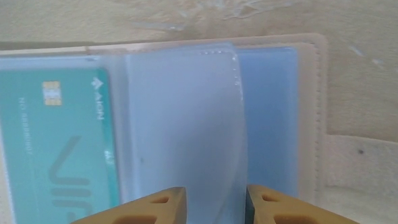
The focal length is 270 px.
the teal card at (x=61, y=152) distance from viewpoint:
126 mm
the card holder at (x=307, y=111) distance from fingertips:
49 mm
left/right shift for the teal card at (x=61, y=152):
left by 74 mm
